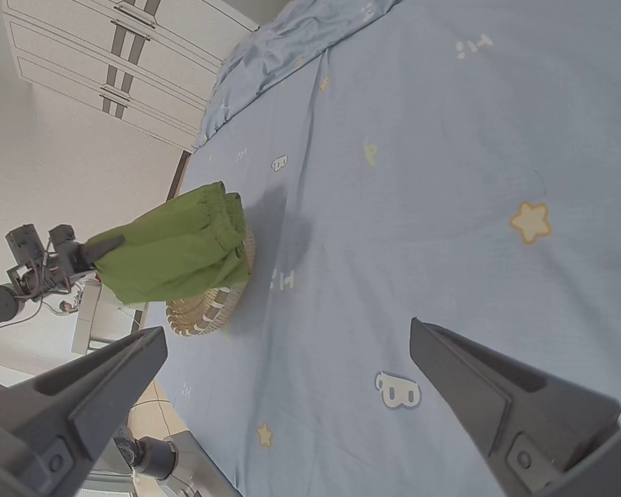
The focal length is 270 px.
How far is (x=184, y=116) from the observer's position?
1.703 m

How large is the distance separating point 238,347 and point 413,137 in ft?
1.449

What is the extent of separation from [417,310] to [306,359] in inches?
6.48

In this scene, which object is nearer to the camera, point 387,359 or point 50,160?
point 387,359

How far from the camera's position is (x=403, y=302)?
27.9cm

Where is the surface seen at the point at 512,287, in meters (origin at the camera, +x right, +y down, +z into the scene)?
(0.174, 0.039, 0.205)

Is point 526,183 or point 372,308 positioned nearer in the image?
point 526,183

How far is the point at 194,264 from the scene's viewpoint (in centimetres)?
37.7

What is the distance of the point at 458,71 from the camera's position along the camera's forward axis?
0.885 feet

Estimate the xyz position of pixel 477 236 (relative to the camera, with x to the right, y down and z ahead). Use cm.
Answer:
(16.0, -0.7, 23.6)

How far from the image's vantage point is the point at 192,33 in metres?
0.971

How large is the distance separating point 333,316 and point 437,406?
158 mm

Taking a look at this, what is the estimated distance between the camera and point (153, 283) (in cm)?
37.3

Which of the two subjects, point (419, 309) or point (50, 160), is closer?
point (419, 309)

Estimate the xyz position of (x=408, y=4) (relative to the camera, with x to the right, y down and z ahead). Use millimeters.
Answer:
(195, -428, 346)

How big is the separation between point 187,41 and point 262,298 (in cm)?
139.6

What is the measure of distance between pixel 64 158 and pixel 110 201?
756 millimetres

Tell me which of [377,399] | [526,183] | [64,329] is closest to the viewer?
[526,183]

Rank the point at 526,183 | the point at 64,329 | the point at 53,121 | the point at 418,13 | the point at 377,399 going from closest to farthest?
the point at 526,183, the point at 377,399, the point at 418,13, the point at 53,121, the point at 64,329

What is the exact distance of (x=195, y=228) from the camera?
0.407 metres

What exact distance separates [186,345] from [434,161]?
0.685 m

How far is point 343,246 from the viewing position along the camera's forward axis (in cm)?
35.5

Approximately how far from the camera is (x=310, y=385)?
13.22 inches
